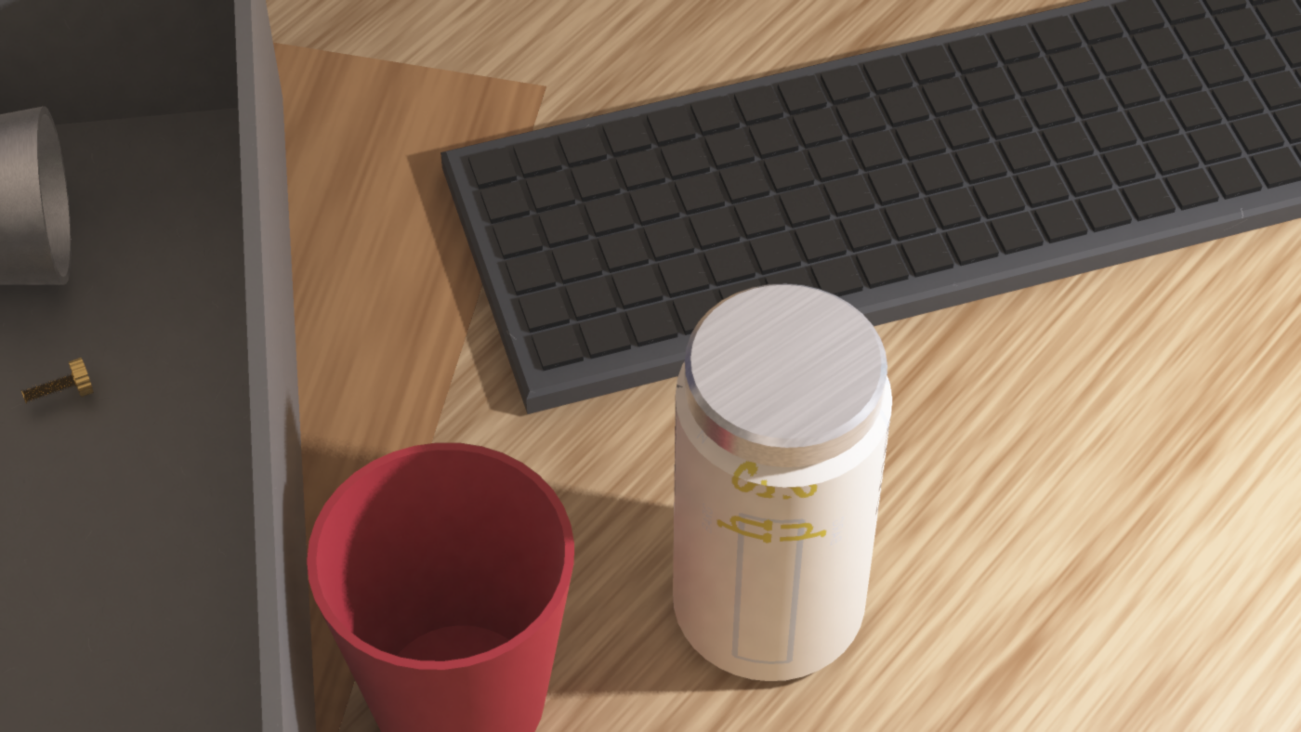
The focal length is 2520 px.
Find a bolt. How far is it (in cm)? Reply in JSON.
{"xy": [63, 383], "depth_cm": 96.3}
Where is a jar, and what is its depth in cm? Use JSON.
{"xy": [777, 479], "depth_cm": 79.3}
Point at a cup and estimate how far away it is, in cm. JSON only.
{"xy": [445, 586], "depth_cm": 89.3}
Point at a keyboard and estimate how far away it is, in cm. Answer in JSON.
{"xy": [884, 180], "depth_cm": 101.6}
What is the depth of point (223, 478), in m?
0.948
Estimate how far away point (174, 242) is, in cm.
101.5
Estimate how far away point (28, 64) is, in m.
1.022
